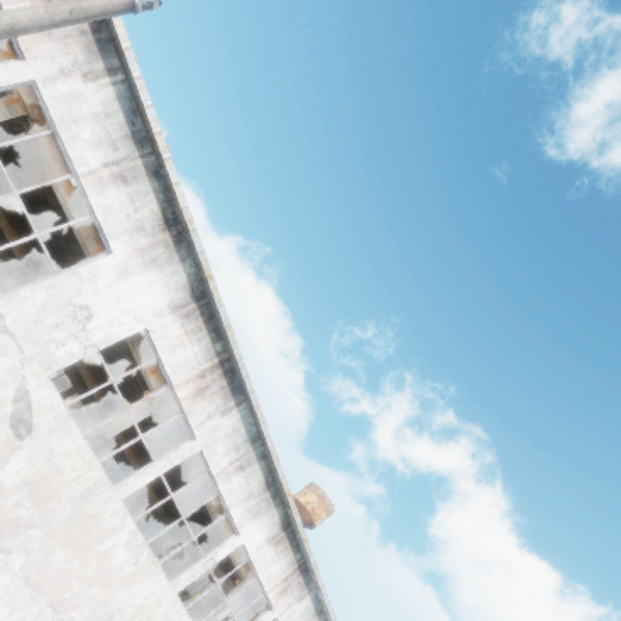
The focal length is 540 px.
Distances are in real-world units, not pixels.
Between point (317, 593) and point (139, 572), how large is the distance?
26.3 ft

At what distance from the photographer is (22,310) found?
12520 mm

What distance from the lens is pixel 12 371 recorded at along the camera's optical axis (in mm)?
12528

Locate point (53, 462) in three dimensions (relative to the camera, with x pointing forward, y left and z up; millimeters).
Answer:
(13304, 6422, -3875)

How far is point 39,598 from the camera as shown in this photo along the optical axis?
1350cm

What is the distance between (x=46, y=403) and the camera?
1305 cm

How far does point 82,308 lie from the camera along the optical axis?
43.6 feet

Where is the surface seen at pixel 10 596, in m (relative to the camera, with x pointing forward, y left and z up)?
(13.07, 7.63, -7.30)

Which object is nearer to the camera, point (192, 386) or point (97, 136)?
point (97, 136)

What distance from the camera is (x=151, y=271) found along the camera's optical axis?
14.2 metres

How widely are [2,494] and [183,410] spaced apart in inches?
190

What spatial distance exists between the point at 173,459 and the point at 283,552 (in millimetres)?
6261

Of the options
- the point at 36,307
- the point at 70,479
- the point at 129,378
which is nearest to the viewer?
the point at 36,307

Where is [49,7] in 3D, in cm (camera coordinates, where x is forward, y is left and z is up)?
(821, 352, 398)

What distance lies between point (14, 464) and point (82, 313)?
12.9ft

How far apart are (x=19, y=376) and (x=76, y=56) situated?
7030 millimetres

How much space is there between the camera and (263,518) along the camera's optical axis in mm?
17745

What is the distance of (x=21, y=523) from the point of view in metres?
13.0

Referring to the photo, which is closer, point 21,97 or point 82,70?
point 82,70

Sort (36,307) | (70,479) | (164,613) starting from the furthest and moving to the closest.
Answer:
(164,613)
(70,479)
(36,307)

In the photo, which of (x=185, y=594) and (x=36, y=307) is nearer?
(x=36, y=307)

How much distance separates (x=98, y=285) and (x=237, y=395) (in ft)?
16.9

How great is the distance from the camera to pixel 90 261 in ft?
44.1
